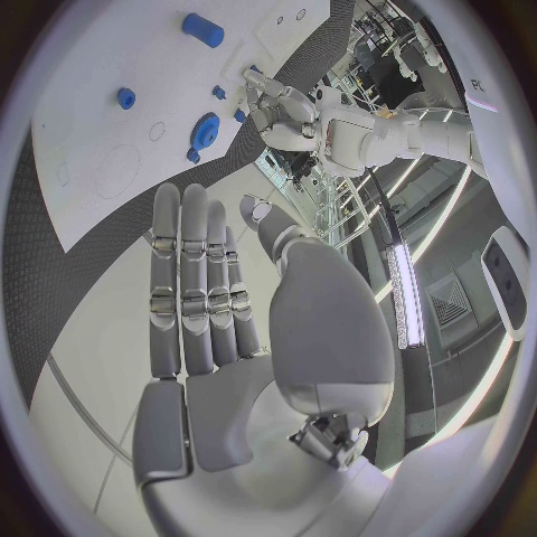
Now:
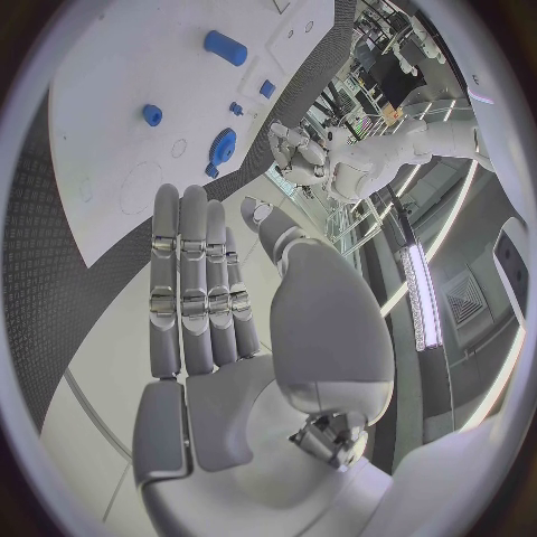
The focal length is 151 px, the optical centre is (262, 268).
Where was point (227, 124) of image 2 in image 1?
[209, 108]
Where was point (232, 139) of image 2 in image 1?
[214, 123]
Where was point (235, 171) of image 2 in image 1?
[220, 158]
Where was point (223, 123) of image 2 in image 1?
[204, 107]
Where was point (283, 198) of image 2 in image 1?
[272, 190]
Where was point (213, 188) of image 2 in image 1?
[196, 174]
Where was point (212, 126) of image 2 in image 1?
[192, 110]
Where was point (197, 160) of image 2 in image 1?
[177, 144]
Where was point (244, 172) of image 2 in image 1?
[231, 160]
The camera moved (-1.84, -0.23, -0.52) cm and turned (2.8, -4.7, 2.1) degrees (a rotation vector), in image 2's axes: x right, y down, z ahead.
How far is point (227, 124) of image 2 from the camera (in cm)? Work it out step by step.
Same point in image 1: (209, 108)
Lens distortion: too large to triangulate
Estimated depth ≈ 21.3 cm
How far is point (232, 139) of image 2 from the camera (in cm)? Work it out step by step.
Same point in image 1: (214, 123)
Lens distortion: too large to triangulate
Estimated depth ≈ 23.7 cm
